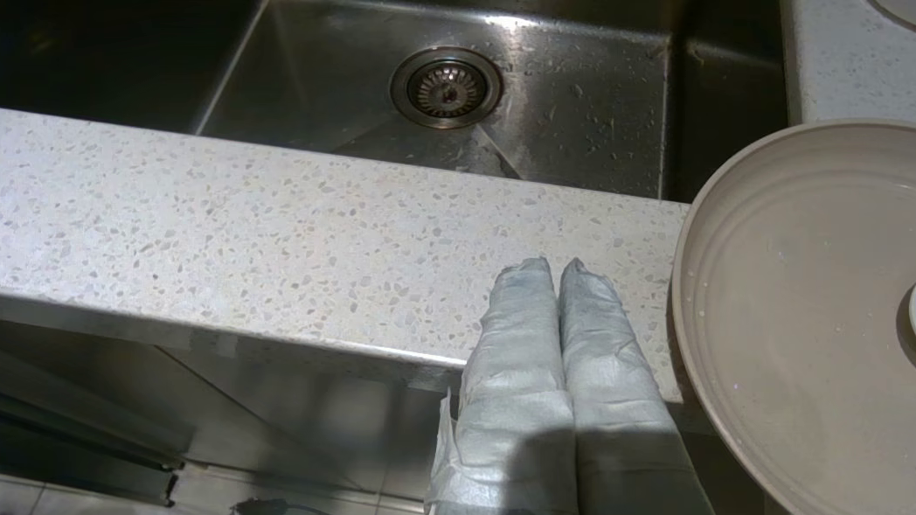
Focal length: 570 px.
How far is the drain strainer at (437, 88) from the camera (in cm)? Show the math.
Real size ≈ 11.4 cm
Edge pixels: (391, 88), (500, 88)
Size in the image = 500 - 391 = 109 px
Depth = focal length · real size / size in the image = 570 · 11.4 / 109 = 59.6 cm
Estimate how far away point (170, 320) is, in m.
0.238
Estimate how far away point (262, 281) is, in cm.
24.8
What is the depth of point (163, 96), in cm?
51.2
